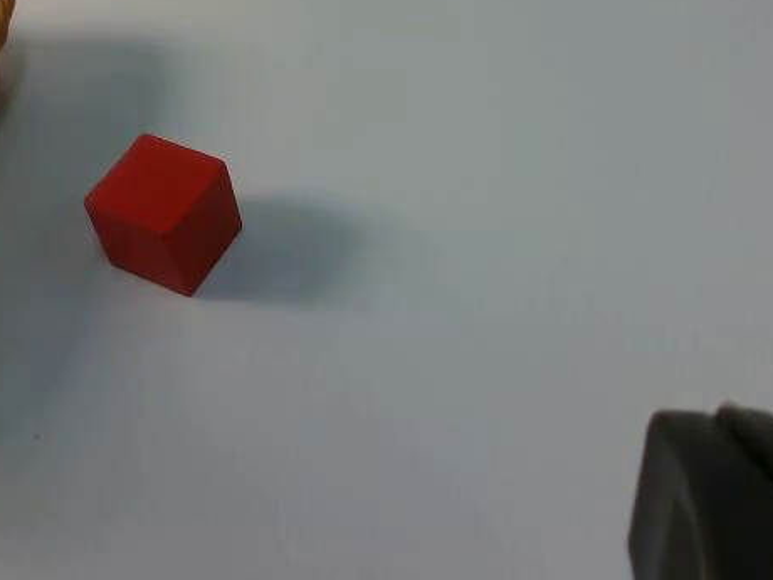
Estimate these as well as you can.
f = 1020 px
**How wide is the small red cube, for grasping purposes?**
2.6 inches.

